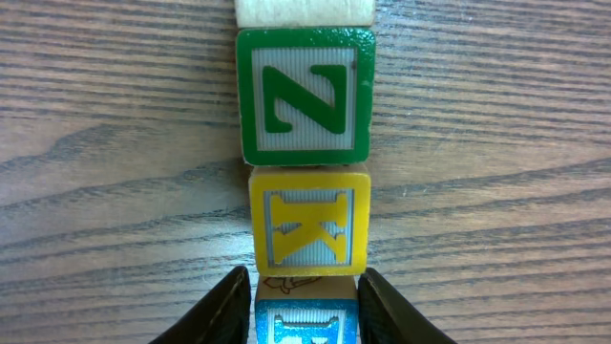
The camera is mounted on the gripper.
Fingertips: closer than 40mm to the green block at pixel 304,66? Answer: no
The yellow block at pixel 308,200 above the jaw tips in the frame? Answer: yes
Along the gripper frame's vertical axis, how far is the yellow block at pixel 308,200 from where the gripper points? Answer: 32mm up
